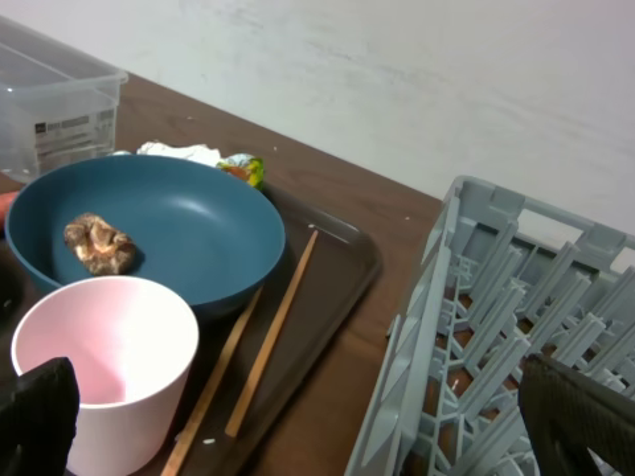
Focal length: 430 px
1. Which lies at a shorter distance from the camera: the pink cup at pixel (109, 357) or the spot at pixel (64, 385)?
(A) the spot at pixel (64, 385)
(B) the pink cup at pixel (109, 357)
(A) the spot at pixel (64, 385)
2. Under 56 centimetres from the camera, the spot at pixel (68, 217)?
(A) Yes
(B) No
(A) Yes
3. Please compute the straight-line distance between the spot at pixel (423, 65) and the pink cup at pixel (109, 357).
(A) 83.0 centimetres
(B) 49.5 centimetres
(B) 49.5 centimetres
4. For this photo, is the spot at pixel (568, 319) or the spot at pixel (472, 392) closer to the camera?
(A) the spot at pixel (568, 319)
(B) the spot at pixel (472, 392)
(B) the spot at pixel (472, 392)
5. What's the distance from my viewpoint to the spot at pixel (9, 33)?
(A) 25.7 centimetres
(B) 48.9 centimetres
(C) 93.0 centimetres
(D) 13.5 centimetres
(B) 48.9 centimetres
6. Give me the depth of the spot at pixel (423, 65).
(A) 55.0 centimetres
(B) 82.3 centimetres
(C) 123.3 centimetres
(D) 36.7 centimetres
(A) 55.0 centimetres
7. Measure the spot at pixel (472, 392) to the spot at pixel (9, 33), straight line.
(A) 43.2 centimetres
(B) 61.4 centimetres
(B) 61.4 centimetres
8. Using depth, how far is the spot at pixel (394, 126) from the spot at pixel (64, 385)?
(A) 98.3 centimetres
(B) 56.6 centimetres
(B) 56.6 centimetres
